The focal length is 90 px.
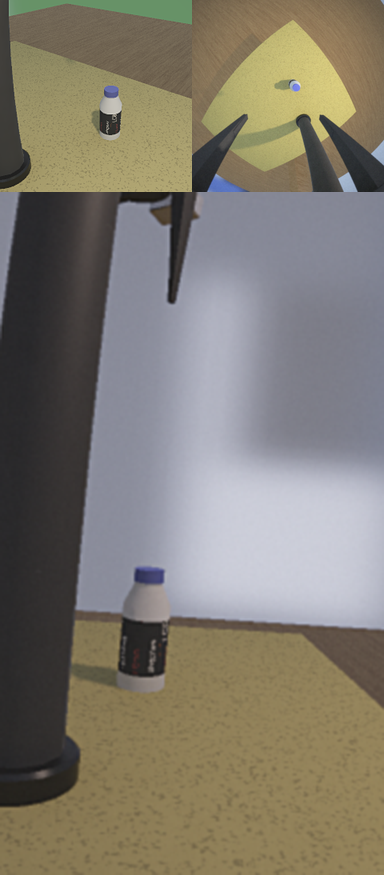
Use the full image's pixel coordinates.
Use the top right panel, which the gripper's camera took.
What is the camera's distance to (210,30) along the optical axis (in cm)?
100.7

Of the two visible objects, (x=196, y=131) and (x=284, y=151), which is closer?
(x=284, y=151)

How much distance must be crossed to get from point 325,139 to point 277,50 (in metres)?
1.926

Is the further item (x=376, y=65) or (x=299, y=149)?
(x=376, y=65)

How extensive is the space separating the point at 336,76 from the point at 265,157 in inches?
30.10

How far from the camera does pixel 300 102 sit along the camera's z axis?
524 millimetres

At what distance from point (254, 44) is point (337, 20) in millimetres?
1495

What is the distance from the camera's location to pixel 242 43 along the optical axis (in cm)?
117.0

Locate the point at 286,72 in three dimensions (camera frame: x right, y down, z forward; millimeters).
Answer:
(-7, -120, 475)

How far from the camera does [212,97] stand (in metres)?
1.347

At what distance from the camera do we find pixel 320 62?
1.550 feet

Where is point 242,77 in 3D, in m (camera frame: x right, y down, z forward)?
(-0.246, -0.099, 0.463)

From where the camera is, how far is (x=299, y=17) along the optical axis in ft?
3.666

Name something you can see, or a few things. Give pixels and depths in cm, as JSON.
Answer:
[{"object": "bottle", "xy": [294, 85], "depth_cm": 37.5}]

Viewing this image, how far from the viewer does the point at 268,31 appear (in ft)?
3.794

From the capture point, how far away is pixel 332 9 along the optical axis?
1.075 meters

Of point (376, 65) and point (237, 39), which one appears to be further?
point (376, 65)

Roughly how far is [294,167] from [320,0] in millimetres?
2809
